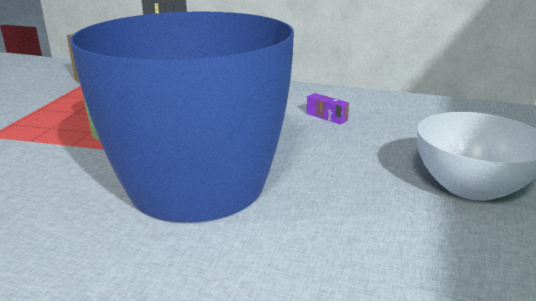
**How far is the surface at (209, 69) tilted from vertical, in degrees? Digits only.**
2

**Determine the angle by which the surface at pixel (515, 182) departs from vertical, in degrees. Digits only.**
22

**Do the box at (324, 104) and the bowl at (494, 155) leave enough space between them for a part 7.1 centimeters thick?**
Yes.

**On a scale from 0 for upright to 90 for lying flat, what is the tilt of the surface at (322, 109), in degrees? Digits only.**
0

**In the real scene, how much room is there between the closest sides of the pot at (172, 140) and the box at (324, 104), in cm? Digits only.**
15.7

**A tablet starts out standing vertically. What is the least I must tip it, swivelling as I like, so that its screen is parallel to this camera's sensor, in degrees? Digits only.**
26

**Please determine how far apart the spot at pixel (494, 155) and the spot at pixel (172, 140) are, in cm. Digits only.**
35.8

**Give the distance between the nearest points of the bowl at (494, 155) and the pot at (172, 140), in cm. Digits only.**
13.9

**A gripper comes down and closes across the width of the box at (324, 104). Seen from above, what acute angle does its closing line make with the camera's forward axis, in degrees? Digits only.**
42

